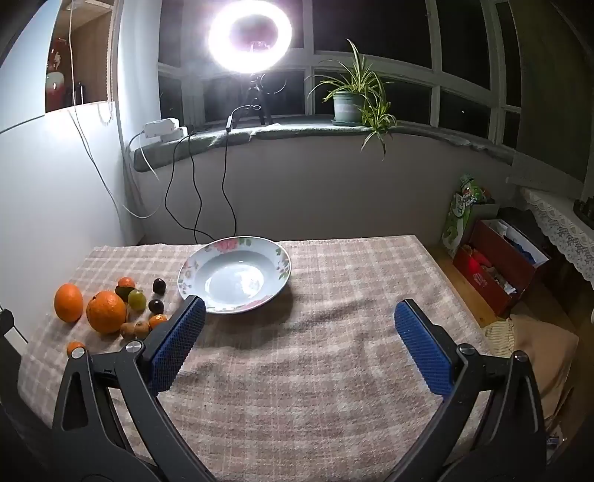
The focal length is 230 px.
> Compute the depth of the spot at pixel (x=382, y=174) in camera coordinates. Measure in mm.
696 mm
> Does the spot at pixel (x=225, y=131) appear deeper in the image than the spot at pixel (x=307, y=390)?
yes
> The spot at pixel (x=350, y=177): less than 300 mm from camera?
no
> how far away is the spot at pixel (x=307, y=390) from the spot at pixel (x=225, y=131)
Measure in mm.
682 mm
> Which is the more faraway one, the spot at pixel (x=248, y=253) or the spot at pixel (x=264, y=408)?
the spot at pixel (x=248, y=253)
> what depth is the spot at pixel (x=178, y=250) at
Measure in mm.
442 mm
